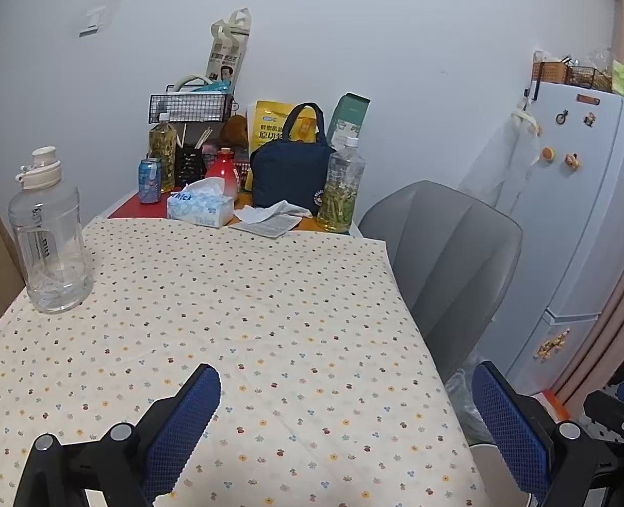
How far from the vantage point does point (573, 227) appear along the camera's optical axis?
2.691 ft

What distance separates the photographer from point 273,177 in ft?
2.594

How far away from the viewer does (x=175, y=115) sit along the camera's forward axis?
0.864m

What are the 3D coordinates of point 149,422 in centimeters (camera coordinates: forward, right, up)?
(7.4, -4.8, -4.7)

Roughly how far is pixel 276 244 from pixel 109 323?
1.232ft

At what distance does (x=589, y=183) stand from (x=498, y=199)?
0.472 meters

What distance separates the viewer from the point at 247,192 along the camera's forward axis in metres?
0.937

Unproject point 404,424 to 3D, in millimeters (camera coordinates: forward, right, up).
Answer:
(310, 101, -192)

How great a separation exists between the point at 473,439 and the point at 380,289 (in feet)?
3.036

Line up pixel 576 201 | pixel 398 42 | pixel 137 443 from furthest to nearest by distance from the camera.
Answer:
pixel 398 42
pixel 576 201
pixel 137 443

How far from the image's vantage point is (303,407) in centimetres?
31.8

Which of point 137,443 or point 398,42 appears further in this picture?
point 398,42

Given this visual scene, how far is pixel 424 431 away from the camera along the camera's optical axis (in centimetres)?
30.2

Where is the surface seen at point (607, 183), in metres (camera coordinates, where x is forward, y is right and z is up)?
(0.674, 0.944, 0.256)

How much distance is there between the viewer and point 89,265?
1.567 ft

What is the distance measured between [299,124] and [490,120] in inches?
31.78

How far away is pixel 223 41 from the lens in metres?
0.803

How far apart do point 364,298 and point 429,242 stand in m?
0.399

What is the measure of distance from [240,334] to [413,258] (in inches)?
23.81

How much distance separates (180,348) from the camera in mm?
362

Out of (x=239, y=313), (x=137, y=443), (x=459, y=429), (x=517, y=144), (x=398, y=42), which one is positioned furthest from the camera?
(x=517, y=144)

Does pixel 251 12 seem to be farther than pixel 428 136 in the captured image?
No

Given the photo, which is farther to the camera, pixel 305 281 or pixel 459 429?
pixel 305 281
